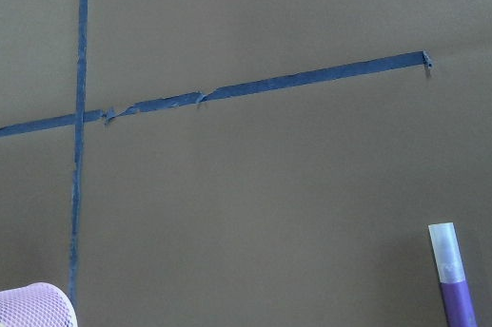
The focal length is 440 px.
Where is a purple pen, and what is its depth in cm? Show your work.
Position in the image: (453, 284)
Endpoints: (439, 280), (464, 274)
Apparent size = sqrt((464 - 439)**2 + (280 - 274)**2) = 26 px
True size ~ 1.6 cm
Depth = focal length * true size / apparent size = 440 * 1.6 / 26 = 27.1 cm
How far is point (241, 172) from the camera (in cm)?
34.6
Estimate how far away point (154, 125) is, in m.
0.38
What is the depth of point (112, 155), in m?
0.39
